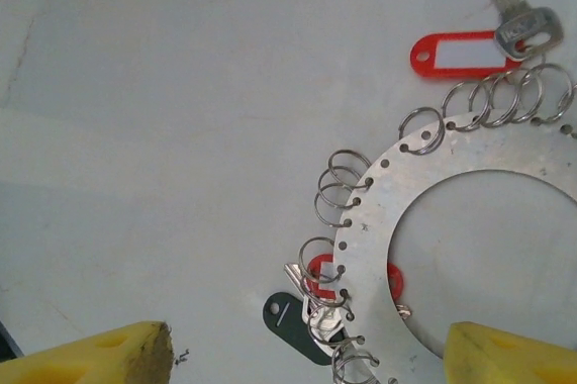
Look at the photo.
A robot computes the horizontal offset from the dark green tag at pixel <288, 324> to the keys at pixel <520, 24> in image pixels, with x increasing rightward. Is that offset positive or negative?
Positive.

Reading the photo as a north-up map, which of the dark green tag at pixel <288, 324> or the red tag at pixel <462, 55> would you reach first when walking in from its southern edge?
The dark green tag.

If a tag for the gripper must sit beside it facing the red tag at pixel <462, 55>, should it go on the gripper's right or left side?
Right.

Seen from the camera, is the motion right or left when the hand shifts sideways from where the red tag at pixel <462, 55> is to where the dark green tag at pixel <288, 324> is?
Left.

